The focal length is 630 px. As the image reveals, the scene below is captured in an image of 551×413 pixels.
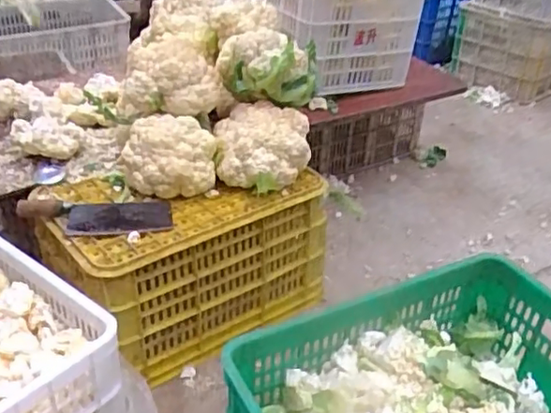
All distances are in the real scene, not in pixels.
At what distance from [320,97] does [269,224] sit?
1.712 ft

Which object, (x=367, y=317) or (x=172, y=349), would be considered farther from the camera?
(x=172, y=349)

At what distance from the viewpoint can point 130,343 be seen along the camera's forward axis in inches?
42.97

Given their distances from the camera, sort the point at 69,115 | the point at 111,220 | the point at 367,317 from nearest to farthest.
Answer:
the point at 367,317 < the point at 111,220 < the point at 69,115

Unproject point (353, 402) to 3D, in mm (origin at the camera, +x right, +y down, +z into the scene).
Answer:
(110, 275, 880)

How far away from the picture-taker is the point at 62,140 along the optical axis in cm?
126.2

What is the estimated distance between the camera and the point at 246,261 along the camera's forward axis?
1193 millimetres

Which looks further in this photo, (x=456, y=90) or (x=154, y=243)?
(x=456, y=90)

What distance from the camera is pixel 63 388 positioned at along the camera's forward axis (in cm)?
82.2

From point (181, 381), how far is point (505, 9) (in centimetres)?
191.1

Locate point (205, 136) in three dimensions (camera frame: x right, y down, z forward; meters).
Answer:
(-0.130, -0.130, 1.175)

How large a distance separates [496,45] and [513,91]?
0.18 meters

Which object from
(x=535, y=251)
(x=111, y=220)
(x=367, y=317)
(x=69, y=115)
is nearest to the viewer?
(x=367, y=317)

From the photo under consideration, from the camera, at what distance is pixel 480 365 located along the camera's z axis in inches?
40.76

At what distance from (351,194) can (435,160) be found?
14.26 inches

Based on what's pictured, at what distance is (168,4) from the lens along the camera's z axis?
1.46 metres

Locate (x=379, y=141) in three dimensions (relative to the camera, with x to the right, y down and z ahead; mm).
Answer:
(309, -191, 1898)

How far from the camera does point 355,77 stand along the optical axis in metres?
1.66

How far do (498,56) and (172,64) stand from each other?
165.0 centimetres

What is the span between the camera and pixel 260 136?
3.887ft

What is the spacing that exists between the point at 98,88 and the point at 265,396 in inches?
34.86

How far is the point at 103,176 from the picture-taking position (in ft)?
4.09

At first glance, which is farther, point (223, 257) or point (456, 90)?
point (456, 90)
